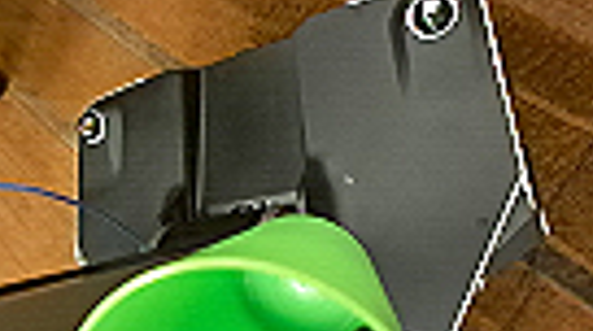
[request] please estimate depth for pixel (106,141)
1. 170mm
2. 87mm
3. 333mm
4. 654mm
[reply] 4
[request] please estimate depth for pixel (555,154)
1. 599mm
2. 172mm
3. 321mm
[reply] 1
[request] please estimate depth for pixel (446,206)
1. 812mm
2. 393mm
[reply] 2
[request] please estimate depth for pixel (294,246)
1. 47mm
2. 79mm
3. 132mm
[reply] 3
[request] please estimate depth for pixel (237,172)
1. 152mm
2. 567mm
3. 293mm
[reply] 2
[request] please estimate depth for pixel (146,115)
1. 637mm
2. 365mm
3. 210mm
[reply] 1
